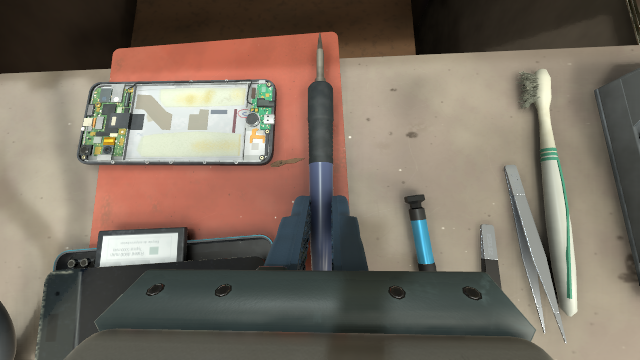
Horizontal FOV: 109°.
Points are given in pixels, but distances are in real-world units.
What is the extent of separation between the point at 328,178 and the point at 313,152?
2.1 cm

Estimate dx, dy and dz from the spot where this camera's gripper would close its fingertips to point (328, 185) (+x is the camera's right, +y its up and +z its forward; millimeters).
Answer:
(5, 16, -7)

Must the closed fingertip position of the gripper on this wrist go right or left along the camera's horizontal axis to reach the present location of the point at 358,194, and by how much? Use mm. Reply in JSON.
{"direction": "right", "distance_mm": 29}

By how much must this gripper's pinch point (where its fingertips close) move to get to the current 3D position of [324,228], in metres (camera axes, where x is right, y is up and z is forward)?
(0.002, -0.012, -0.013)

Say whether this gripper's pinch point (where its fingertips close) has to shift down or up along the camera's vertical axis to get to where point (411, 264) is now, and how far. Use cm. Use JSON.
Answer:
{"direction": "down", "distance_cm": 4.2}

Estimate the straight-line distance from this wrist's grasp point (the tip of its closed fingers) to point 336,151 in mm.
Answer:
49

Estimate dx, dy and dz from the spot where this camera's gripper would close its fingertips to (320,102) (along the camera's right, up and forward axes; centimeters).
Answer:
(-0.1, 7.5, 0.0)

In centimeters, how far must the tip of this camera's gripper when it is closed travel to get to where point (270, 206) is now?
4.3

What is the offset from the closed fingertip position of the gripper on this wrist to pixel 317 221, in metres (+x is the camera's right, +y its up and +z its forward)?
(-0.003, -0.007, -0.012)

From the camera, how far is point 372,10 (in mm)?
378

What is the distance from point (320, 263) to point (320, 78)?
132mm

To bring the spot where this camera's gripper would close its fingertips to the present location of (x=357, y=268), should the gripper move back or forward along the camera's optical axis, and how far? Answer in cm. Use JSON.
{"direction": "back", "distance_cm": 7.1}

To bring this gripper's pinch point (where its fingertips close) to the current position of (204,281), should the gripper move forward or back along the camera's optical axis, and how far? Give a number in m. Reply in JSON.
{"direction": "back", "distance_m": 0.092}

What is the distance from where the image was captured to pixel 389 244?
0.17 m

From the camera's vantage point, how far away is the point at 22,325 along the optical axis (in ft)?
0.57

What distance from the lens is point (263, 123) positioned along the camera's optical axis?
185 mm

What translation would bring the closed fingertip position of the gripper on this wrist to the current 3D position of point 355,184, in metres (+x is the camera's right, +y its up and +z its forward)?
(0.027, 0.016, 0.018)

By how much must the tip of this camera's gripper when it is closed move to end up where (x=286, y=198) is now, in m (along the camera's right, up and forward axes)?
(-0.027, 0.005, 0.016)

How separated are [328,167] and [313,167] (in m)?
0.01

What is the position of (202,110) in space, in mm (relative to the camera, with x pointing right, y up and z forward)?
(-98, 58, 192)
